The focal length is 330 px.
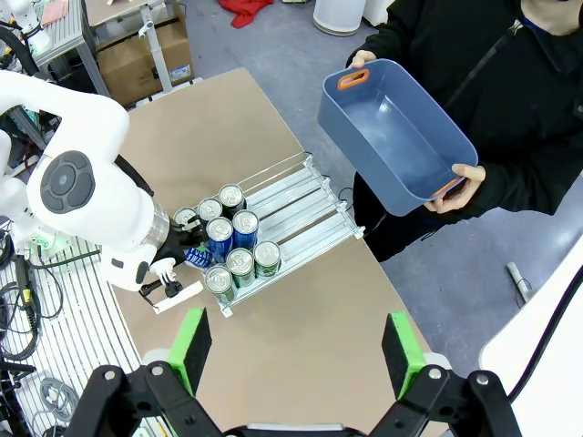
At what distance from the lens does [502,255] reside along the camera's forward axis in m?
1.821

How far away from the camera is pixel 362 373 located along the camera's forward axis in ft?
2.200

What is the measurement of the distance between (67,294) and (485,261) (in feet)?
6.999

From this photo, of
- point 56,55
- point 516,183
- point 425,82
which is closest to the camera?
point 516,183

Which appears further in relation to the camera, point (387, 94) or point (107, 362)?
point (107, 362)

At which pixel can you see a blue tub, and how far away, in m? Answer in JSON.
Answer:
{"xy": [393, 137], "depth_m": 0.628}

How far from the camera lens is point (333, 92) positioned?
60.1 centimetres

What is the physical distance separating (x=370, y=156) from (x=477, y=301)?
64.56 inches

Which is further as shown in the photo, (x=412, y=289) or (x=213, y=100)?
(x=412, y=289)

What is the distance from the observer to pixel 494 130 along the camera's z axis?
1.743 ft

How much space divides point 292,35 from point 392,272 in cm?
193.7

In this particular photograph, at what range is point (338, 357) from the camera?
68.2 cm

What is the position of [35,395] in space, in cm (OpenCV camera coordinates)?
(-76.7, 50.4, 66.9)

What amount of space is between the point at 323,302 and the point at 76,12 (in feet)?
6.656

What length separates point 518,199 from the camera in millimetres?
556

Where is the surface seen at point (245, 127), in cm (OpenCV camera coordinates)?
(-12.4, -27.9, 87.8)

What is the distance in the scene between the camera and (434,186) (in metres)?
0.582

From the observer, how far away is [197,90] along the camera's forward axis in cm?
92.1

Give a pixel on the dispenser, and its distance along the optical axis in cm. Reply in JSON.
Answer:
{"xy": [306, 214], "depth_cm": 79.3}
